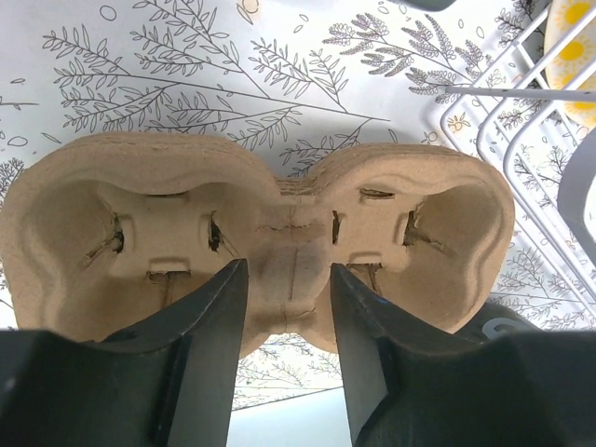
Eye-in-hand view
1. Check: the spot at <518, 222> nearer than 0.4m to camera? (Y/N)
Y
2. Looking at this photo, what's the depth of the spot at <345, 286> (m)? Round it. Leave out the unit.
0.11
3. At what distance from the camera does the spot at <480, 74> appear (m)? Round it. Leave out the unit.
0.19
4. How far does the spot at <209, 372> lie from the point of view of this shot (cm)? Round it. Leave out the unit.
8
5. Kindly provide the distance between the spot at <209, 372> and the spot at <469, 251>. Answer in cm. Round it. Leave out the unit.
13
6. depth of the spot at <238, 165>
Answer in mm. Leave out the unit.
127
